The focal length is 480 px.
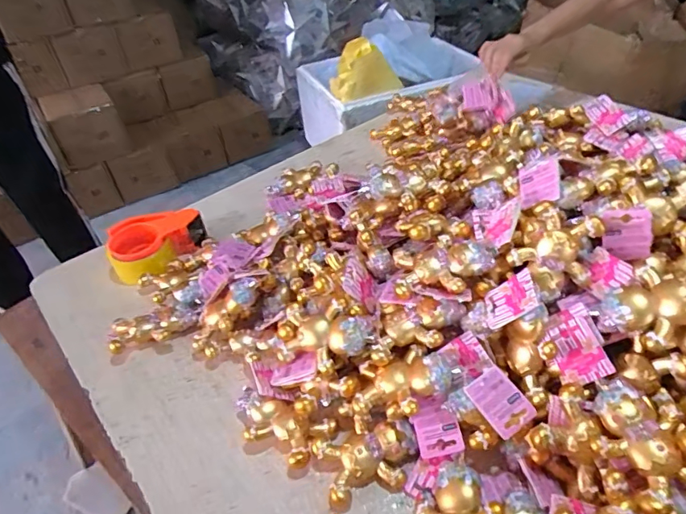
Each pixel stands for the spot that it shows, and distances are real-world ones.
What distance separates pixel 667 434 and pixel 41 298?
84.6 cm

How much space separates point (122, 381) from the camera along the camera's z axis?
64.5 cm

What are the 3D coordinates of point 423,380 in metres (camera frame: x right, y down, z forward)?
(0.082, 0.126, 0.487)

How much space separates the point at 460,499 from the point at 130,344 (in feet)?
1.555

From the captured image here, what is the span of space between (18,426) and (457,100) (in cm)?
159.2

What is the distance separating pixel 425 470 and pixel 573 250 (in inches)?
10.70

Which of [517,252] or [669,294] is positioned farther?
[517,252]

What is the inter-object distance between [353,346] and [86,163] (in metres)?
2.555

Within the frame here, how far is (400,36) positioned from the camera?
1.551 meters

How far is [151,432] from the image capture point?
1.905 feet

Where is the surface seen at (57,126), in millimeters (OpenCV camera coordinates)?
(-1410, -648, 2432)

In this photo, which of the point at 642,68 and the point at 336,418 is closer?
the point at 336,418

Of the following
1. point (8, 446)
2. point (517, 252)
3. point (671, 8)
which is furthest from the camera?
point (671, 8)

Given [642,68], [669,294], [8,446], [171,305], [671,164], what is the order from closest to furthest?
[669,294] → [671,164] → [171,305] → [8,446] → [642,68]

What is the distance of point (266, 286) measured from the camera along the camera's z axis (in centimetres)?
66.1

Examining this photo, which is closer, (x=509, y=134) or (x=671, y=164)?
(x=671, y=164)

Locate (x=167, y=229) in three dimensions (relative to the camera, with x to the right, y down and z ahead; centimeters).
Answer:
(-29.6, -4.7, 82.8)

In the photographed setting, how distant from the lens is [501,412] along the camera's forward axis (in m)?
0.463

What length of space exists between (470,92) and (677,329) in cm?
61.2

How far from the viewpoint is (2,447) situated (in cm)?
150.8

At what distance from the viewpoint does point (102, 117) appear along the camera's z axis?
250.0 centimetres

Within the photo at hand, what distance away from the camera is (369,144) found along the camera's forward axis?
3.534 ft

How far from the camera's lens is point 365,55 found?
4.175 feet
